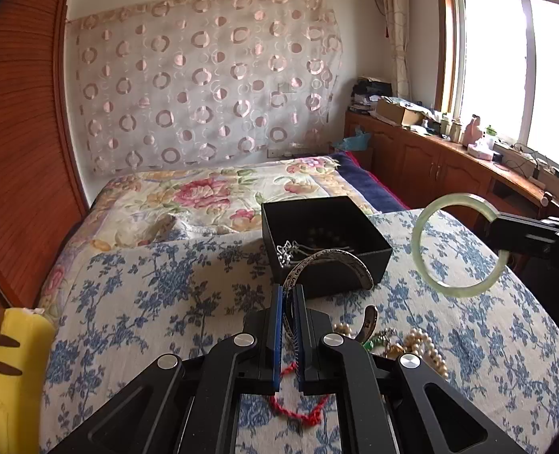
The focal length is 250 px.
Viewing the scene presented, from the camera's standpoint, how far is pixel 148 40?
127.9 centimetres

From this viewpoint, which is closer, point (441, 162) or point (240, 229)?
point (240, 229)

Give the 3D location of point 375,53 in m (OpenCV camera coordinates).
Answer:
(0.899, -1.669, 1.791)

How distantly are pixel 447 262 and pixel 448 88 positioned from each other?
191.4 centimetres

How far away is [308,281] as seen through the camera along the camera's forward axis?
0.804 ft

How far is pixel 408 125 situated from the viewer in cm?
148.2

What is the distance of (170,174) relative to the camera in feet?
4.186

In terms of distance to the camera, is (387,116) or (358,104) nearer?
(387,116)

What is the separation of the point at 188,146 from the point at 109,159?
2.385 feet

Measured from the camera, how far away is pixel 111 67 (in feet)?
4.190

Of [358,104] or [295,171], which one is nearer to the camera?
[295,171]

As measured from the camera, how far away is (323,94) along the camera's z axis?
1913 millimetres

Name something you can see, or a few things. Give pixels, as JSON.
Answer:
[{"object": "open black box", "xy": [324, 246]}, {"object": "silver cuff bracelet", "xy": [324, 266]}]

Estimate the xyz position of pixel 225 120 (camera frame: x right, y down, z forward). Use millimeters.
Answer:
(-444, -875, 1855)

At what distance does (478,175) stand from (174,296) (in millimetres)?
1436

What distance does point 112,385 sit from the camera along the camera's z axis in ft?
0.525

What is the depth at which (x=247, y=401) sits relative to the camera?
6.64 inches

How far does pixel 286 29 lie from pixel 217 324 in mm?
2147
